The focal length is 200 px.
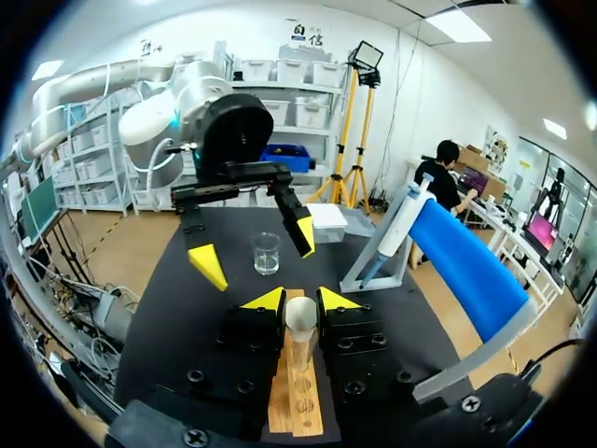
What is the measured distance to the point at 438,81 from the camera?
5.986ft

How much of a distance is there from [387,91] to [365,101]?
362 mm

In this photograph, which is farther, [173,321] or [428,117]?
[428,117]

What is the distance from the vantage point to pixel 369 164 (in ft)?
7.942

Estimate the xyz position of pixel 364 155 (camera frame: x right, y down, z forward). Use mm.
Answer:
(787, -812, 2347)

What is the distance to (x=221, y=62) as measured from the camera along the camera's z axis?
1209 millimetres

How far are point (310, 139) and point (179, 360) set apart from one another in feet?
7.654

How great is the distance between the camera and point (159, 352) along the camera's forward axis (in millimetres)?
228

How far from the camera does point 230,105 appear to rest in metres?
0.135

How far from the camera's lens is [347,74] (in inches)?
55.84

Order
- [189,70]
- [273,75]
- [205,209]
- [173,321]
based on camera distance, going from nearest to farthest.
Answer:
[189,70] < [173,321] < [205,209] < [273,75]

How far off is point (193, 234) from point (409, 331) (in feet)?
1.424

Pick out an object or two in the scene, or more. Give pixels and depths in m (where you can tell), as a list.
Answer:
- pipette [401, 228]: 0.274 m
- small beaker [266, 254]
- stopper [300, 315]
- rack [298, 405]

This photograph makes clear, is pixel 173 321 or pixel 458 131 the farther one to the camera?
pixel 458 131

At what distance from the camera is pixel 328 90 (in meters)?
1.461

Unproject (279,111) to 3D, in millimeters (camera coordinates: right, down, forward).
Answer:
(-204, -939, 1536)

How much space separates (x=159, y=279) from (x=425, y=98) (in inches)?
126.34

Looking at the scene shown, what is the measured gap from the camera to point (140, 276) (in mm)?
1130
